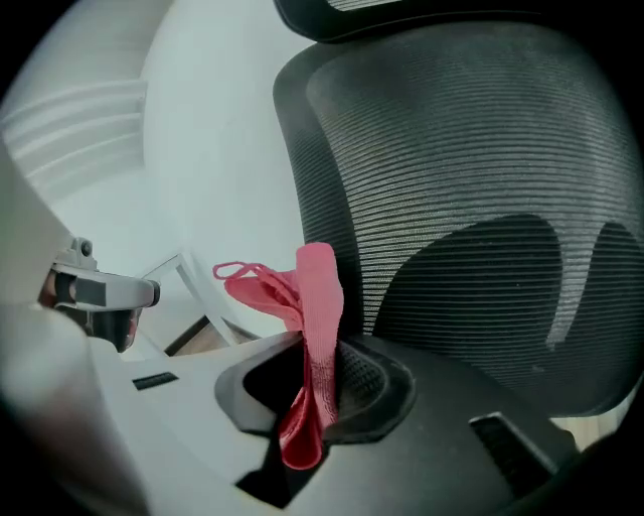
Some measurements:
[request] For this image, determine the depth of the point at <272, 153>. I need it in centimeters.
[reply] around 24.8cm
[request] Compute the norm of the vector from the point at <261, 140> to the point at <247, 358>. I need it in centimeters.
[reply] around 34.5cm
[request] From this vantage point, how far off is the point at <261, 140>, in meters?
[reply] around 0.247m
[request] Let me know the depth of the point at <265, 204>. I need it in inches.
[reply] around 11.9in
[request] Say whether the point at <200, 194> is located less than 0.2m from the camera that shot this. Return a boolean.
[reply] false
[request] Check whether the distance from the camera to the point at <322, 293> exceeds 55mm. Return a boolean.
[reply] true
